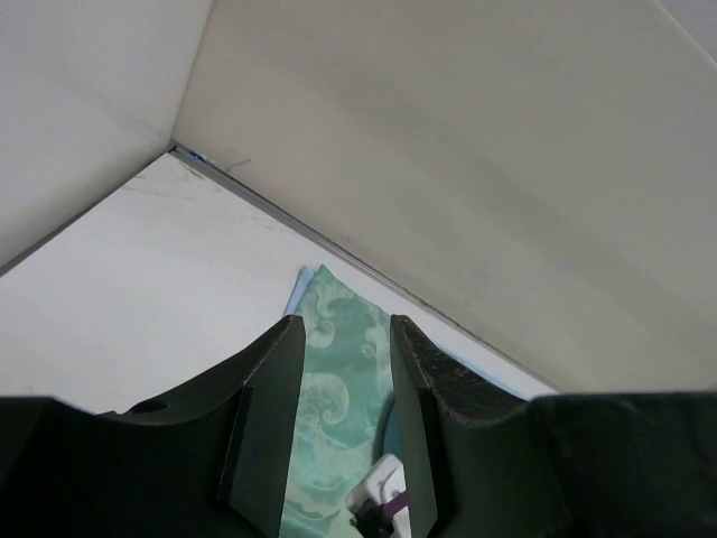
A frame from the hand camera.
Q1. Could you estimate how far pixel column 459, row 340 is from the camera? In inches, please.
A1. 32.6

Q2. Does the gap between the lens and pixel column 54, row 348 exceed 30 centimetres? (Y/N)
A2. Y.

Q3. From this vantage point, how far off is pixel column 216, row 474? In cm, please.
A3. 6.3

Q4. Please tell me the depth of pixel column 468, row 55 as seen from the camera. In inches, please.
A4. 23.5

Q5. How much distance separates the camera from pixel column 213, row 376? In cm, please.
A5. 9.2

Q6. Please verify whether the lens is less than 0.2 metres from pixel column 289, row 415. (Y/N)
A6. Y.

